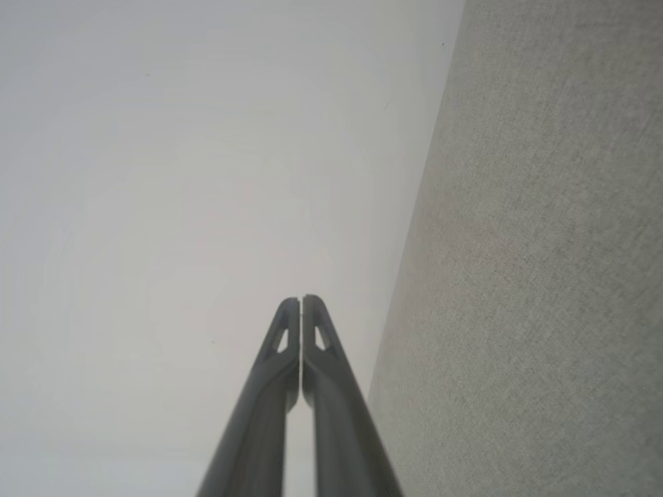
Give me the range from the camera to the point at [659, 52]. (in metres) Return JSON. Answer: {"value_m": 0.134}
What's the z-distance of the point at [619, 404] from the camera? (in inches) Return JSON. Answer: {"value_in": 5.8}
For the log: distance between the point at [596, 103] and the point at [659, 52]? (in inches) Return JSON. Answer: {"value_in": 1.2}
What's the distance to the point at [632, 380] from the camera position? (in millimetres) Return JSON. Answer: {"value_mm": 142}
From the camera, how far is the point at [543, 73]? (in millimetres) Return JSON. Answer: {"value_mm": 196}
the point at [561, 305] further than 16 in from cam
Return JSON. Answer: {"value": false}
